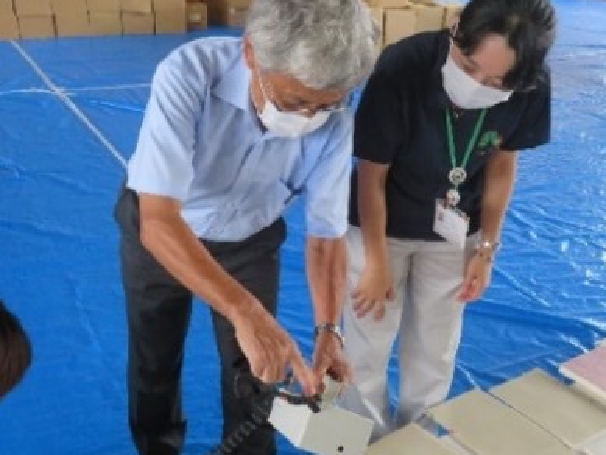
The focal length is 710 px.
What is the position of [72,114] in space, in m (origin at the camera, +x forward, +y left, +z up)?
(4.37, 1.39, 0.68)

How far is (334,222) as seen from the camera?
1341 millimetres

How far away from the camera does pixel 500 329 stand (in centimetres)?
250

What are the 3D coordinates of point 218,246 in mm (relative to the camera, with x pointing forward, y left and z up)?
(1398, 164, -39)

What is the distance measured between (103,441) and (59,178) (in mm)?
1858

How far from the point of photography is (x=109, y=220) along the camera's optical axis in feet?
10.1

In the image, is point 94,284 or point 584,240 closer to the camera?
point 94,284

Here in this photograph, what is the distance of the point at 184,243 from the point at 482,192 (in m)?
0.79

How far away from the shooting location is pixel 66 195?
3294 mm

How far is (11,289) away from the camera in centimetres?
255

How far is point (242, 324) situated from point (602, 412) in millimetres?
1014

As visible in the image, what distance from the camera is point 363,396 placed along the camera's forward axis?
1721mm

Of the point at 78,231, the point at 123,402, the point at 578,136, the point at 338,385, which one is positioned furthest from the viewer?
the point at 578,136

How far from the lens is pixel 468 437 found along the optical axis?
5.05 feet

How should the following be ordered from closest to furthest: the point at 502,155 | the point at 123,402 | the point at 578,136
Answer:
1. the point at 502,155
2. the point at 123,402
3. the point at 578,136

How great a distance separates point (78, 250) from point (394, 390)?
4.59 feet

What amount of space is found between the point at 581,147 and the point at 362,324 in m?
3.25

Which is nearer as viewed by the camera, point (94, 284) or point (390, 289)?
point (390, 289)

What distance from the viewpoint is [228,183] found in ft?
4.29

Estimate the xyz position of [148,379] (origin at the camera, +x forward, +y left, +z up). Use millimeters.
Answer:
(1579, 342, -338)

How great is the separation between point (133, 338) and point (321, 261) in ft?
1.55

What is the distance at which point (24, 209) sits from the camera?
3.15m

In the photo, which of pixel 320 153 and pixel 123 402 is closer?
pixel 320 153
